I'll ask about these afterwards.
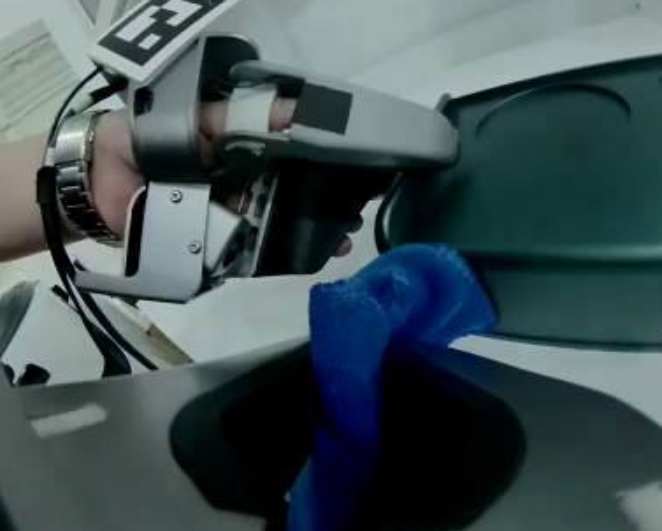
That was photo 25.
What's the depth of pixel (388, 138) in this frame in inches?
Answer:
About 3.9 in.
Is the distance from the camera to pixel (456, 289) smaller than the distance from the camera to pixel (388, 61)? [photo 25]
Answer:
Yes
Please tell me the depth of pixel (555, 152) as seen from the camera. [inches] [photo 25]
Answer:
Looks like 3.4 in.
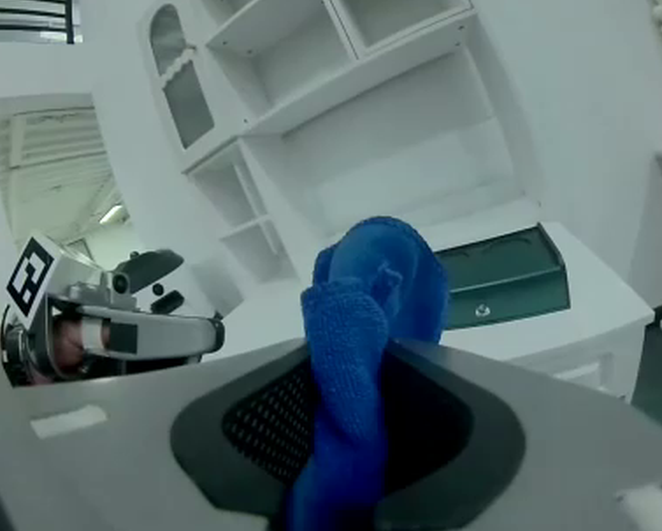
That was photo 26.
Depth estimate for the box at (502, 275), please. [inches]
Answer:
13.1 in, roughly.
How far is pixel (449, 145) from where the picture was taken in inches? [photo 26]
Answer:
Looks like 28.4 in.
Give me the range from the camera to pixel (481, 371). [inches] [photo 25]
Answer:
About 2.9 in.
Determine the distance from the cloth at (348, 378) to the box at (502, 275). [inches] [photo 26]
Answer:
Roughly 13.4 in in a straight line.
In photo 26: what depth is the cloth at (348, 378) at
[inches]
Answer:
I'd say 3.5 in.
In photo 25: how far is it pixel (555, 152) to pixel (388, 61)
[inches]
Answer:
Roughly 20.1 in in a straight line.
